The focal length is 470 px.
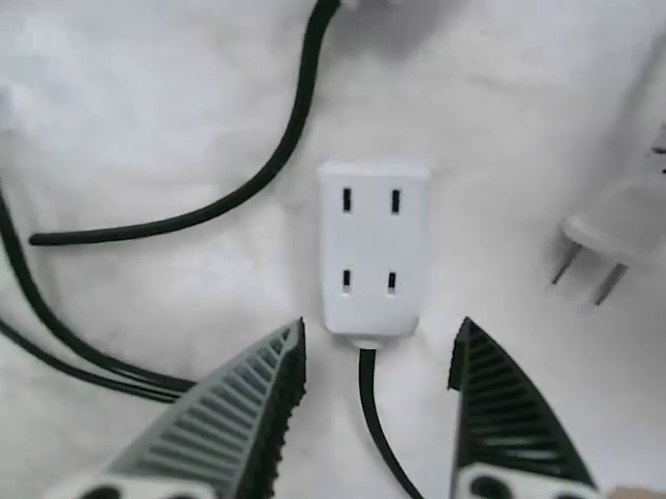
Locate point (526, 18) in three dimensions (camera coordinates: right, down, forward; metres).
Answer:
(0.049, -0.059, 0.120)

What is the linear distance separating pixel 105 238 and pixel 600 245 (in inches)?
5.58

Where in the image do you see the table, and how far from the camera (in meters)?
(125, 114), 0.138 meters

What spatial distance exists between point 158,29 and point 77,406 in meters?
0.133

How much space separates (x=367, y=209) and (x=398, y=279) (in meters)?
0.020

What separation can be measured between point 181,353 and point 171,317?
0.045 feet

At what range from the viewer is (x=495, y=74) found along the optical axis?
0.125 meters

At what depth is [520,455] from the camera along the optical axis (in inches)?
3.19

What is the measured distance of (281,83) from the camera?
0.131 m

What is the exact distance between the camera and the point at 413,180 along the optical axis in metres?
0.116

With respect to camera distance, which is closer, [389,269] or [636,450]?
[389,269]

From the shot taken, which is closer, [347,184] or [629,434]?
[347,184]

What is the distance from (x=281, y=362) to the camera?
0.107 metres

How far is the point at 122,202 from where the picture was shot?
147 millimetres

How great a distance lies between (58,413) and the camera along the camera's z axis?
0.174m

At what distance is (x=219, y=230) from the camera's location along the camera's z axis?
0.146m

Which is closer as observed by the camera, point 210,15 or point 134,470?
point 134,470

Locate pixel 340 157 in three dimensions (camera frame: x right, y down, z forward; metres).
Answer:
(0.002, -0.027, 0.136)

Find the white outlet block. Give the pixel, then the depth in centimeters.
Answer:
[373, 244], 12.1 centimeters
